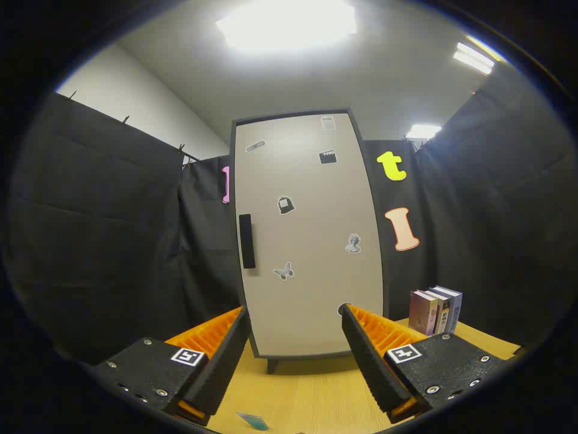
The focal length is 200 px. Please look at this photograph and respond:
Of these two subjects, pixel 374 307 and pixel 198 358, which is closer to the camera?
pixel 198 358

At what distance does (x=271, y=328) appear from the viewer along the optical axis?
1.354 feet

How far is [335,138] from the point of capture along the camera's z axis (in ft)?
1.604

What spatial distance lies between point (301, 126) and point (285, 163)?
14.8 centimetres

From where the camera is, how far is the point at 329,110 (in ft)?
1.673

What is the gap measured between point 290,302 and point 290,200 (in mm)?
282

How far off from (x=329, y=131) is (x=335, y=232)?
32.1 centimetres

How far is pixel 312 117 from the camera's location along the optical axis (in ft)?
1.690

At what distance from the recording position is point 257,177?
0.505 meters

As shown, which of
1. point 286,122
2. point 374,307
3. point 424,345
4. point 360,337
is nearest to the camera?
point 424,345

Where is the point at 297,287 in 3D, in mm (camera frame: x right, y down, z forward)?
(19, 186, 430)

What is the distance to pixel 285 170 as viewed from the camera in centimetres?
49.6

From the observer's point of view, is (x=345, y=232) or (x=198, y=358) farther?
(x=345, y=232)

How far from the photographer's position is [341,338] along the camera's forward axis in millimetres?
377

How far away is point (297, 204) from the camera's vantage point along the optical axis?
47.3 cm

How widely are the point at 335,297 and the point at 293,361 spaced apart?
0.297 metres

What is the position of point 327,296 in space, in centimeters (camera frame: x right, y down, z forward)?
(8.6, 20.8, 41.3)

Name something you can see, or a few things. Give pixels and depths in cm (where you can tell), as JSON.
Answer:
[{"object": "wooden table", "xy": [304, 391]}, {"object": "small teal scrap", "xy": [253, 421]}, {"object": "tall grey cabinet", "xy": [304, 235], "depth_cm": 45.6}, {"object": "black vertical handle", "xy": [246, 240], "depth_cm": 46.5}]
